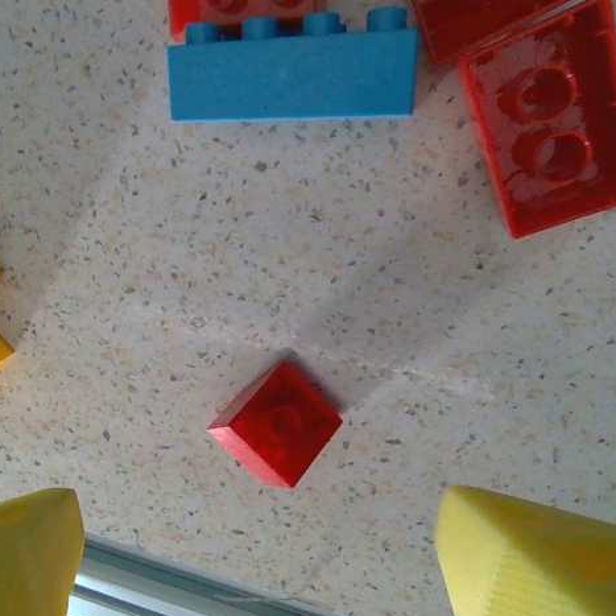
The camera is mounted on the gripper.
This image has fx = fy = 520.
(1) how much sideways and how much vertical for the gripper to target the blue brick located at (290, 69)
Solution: 0.8 centimetres to the right / 7.2 centimetres up
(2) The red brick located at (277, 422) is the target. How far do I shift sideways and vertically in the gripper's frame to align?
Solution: 0.8 centimetres to the right / 4.0 centimetres down
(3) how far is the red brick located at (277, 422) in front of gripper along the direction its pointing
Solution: 7.9 centimetres
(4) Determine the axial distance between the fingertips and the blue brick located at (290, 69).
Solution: 7.4 centimetres
